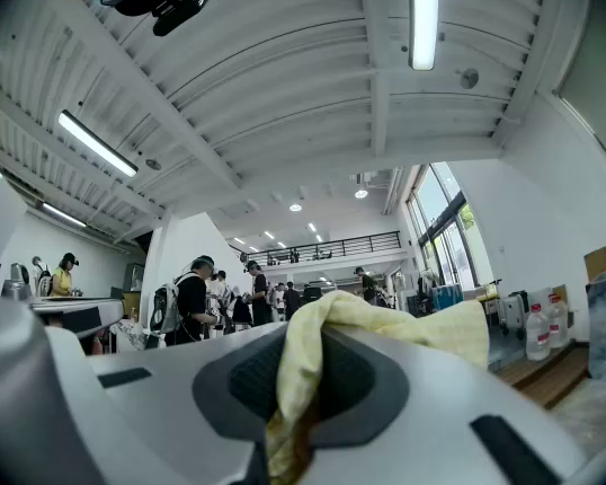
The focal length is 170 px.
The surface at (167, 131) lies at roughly 1399 millimeters from the camera.
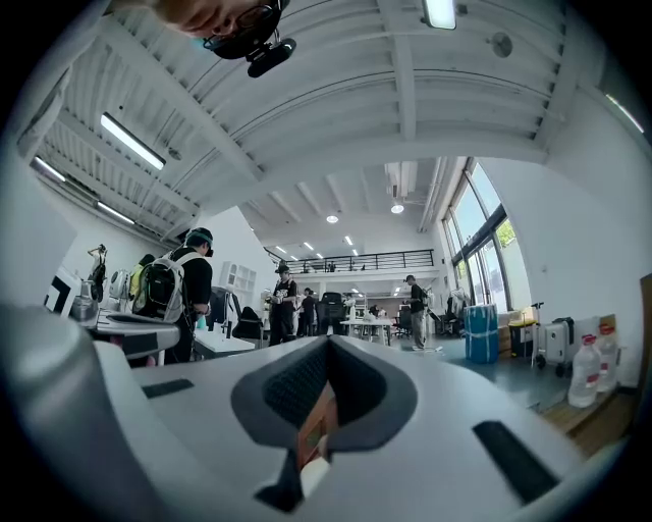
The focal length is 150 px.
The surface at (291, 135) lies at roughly 1434 millimeters from the camera.
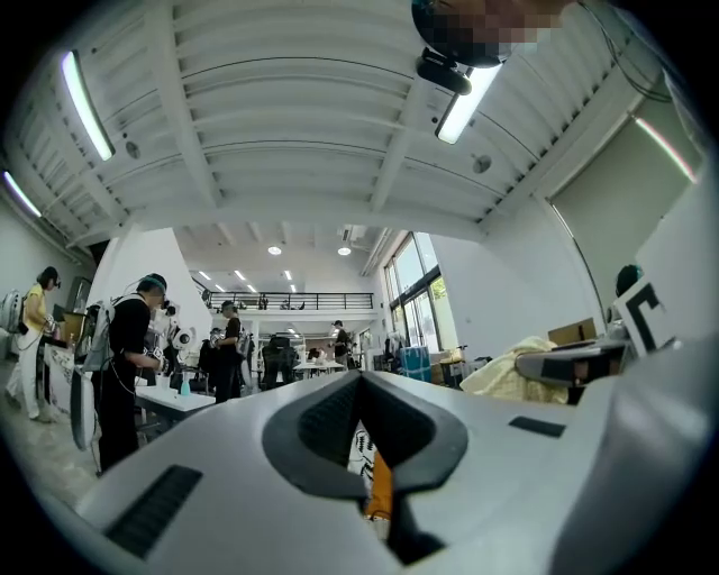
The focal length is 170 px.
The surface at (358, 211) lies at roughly 1940 millimeters from the camera.
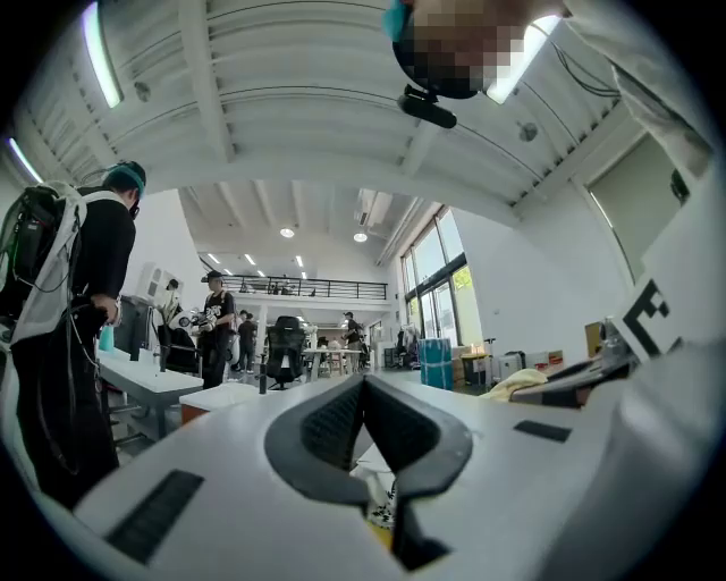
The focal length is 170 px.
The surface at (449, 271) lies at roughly 4134 millimeters from the camera.
